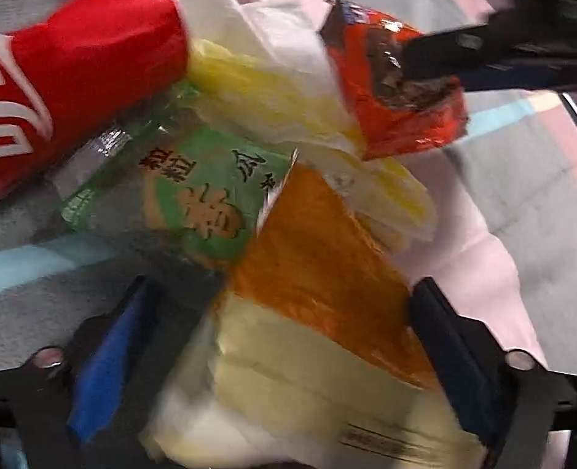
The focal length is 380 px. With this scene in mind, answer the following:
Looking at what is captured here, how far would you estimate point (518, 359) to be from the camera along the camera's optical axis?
0.233 feet

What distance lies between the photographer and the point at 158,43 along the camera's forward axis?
0.100 meters

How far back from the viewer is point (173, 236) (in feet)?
0.401

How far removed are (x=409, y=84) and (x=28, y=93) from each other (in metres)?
0.136

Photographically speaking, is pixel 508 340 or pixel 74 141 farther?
pixel 508 340

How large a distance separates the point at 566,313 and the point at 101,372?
25.2cm

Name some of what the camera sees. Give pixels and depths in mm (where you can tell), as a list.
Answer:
- green packet [195, 198]
- yellow wrapper [281, 93]: 137 mm
- red cola can [47, 81]: 81 mm

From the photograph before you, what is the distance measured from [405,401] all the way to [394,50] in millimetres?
137

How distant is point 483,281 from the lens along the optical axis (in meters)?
0.174

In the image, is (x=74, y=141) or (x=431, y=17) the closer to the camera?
(x=74, y=141)

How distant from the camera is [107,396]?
76mm

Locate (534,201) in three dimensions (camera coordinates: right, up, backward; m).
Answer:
(0.167, 0.017, -0.217)

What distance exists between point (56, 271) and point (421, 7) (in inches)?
12.57

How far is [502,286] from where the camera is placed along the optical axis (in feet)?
0.584

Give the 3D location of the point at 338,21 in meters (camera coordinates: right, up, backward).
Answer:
(0.023, 0.097, -0.152)

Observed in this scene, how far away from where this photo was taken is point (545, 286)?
0.632ft

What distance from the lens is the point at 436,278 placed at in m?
0.165

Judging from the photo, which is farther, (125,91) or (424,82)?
(424,82)
